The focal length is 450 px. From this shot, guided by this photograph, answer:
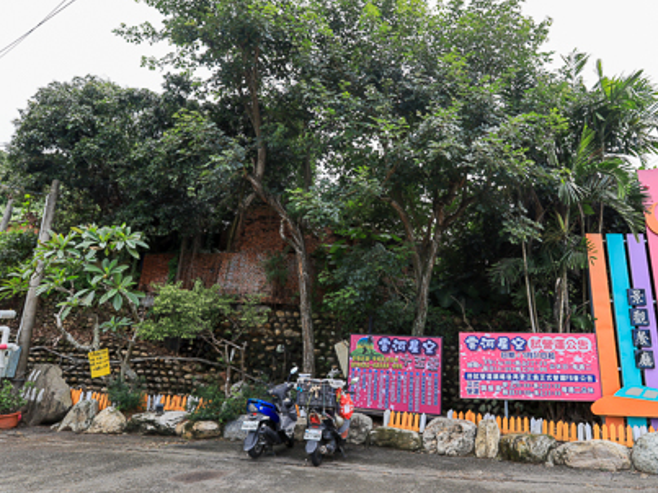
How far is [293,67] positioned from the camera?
8530mm

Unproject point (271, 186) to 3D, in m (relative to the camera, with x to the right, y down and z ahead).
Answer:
(-1.14, -1.25, 9.43)

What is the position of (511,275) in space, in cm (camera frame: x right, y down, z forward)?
(310, 48, 725)

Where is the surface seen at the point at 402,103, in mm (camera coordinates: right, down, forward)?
(1259, -2414, 7392)

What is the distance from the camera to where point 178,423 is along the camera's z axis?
7599mm

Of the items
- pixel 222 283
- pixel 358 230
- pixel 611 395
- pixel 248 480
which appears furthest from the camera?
pixel 222 283

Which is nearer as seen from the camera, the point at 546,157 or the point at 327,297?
the point at 546,157

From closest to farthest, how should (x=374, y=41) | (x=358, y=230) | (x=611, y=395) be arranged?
(x=611, y=395) → (x=374, y=41) → (x=358, y=230)

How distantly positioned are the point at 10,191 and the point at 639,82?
14642 mm

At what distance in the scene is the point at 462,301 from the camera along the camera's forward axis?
8.71 metres

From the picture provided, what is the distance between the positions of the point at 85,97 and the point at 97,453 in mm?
7559

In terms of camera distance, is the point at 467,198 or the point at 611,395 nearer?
the point at 611,395

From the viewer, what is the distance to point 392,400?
7090mm

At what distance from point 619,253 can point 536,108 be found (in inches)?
109

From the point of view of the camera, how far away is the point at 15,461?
597 cm

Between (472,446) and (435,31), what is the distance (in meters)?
6.50

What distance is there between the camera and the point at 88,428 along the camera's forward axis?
316 inches

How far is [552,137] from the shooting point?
6.72 meters

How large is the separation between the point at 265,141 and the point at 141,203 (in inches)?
142

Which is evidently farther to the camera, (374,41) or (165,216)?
(165,216)

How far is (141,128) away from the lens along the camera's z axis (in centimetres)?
996

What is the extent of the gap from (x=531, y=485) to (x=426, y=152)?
4.43 meters

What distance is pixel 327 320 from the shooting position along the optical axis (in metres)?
9.67
